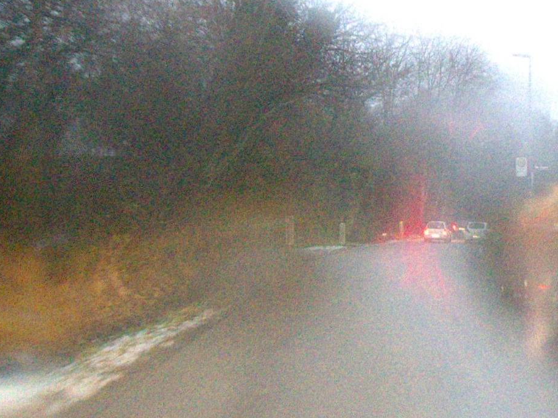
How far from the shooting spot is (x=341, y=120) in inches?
2060

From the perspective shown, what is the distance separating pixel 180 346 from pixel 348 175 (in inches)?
1822

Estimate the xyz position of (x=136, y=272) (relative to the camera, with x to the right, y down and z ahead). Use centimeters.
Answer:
(-294, 126, 2078)

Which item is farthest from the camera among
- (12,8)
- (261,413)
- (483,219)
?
(483,219)

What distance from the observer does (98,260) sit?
18.1 meters

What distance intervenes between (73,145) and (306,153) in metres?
34.5

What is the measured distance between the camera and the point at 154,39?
17.2 metres

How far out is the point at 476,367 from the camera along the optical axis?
9753mm

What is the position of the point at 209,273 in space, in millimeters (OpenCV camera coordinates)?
(-1995, 1786, 28788)

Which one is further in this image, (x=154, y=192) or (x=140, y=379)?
(x=154, y=192)

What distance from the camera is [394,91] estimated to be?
2599cm

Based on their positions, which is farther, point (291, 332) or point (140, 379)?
point (291, 332)

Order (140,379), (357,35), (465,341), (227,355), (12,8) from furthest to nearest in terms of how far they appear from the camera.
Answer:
(357,35)
(12,8)
(465,341)
(227,355)
(140,379)

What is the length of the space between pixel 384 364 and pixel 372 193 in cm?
5822

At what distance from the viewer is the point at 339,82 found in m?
23.8

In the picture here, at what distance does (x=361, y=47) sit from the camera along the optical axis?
82.2ft

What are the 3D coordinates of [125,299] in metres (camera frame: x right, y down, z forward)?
(-2.70, 1.53, 17.67)

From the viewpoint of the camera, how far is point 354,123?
51493 mm

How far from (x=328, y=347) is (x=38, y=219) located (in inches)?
199

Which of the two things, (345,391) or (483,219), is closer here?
(345,391)

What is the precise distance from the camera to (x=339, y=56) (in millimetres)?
24634

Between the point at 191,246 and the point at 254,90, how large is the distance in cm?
575

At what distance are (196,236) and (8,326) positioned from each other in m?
15.8
